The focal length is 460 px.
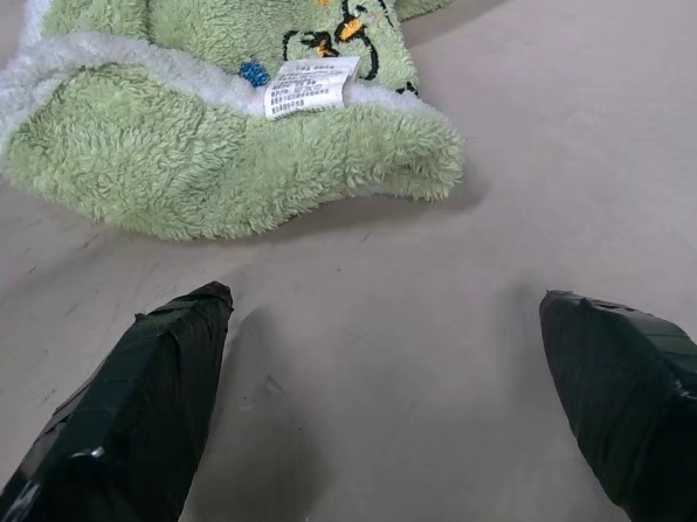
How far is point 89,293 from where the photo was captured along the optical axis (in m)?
0.117

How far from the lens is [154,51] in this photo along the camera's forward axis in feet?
0.380

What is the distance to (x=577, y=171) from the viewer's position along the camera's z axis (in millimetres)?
141

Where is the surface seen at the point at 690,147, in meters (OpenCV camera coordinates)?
(0.107, -0.036, 0.146)

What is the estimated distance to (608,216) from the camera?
13.0 cm

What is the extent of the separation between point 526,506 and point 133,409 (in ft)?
0.233

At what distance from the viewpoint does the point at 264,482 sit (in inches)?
3.49

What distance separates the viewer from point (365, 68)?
0.142 m

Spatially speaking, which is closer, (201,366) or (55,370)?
(201,366)

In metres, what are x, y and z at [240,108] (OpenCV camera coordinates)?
(-0.028, -0.040, 0.120)

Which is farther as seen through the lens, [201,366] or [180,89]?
[180,89]

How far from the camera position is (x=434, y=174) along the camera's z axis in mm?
126

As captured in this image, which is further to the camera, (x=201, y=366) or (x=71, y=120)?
(x=71, y=120)

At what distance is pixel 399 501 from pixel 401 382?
2.5 cm

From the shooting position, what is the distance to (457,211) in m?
0.131

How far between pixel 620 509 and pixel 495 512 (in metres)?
0.022

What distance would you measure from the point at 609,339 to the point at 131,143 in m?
0.112

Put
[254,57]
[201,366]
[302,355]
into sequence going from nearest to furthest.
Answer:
[201,366], [302,355], [254,57]

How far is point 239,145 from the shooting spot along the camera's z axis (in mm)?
120

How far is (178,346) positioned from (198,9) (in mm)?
105

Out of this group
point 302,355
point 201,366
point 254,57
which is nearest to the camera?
point 201,366

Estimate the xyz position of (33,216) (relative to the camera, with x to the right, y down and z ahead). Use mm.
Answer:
(-90, -13, 129)

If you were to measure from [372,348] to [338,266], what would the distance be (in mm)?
24
